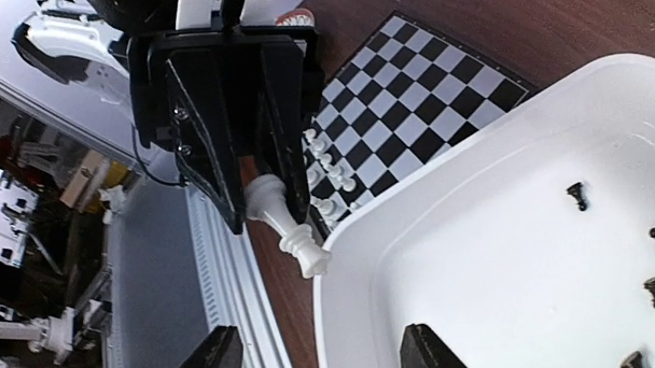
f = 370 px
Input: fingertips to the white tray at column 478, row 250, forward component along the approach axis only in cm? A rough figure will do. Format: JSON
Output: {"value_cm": 18}
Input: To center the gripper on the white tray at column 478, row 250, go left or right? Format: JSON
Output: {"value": "right"}
